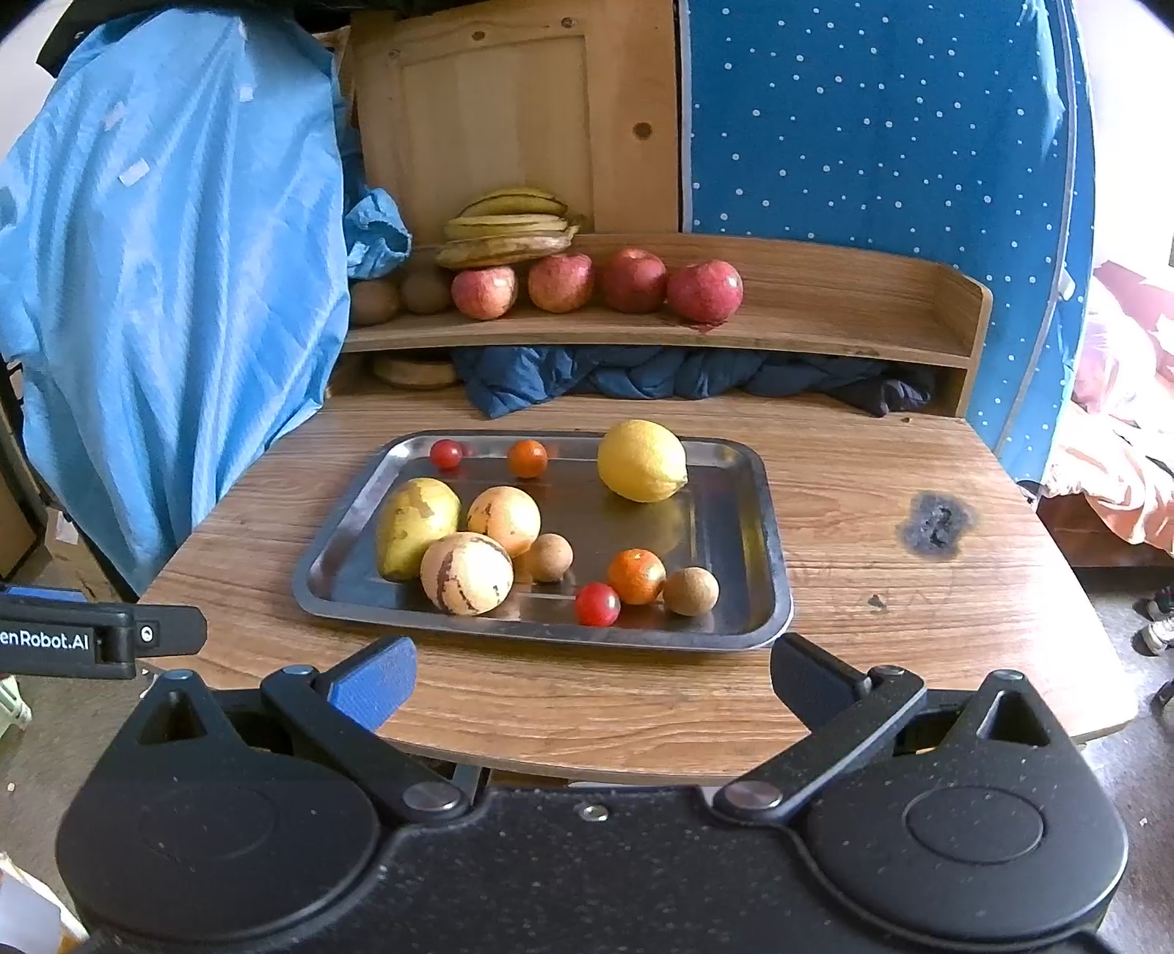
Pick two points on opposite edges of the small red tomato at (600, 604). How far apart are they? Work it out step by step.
Actual span ≈ 2.4 cm
Edges: (574, 604), (620, 604)
Apparent span = 620 - 574 = 46 px
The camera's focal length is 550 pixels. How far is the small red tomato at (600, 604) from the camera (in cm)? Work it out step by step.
Distance = focal length × actual span / apparent span = 550 × 2.4 / 46 = 28.7 cm
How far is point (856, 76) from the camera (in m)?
0.36
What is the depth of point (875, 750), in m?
0.07
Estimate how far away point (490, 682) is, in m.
0.27
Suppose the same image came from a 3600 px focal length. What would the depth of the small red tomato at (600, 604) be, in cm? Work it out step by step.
Distance = focal length × actual span / apparent span = 3600 × 2.4 / 46 = 187.8 cm
